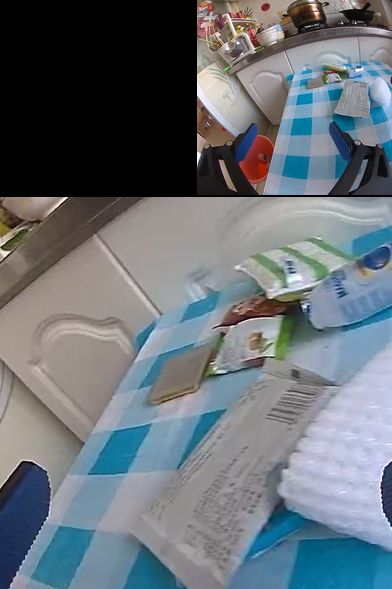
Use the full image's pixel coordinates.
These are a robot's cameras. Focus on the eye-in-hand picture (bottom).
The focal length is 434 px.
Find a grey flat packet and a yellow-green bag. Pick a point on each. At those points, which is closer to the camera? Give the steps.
Grey flat packet: pixel (237, 478), depth ≈ 20.9 cm
Yellow-green bag: pixel (290, 263), depth ≈ 34.1 cm
Compare the depths: 20.9 < 34.1
Closer to the camera: grey flat packet
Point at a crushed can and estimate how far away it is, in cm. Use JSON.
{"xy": [365, 288], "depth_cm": 28.8}
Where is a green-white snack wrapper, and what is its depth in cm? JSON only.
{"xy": [252, 343], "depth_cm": 34.6}
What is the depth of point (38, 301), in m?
0.642
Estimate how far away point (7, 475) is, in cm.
80.5
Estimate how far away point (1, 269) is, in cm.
58.8
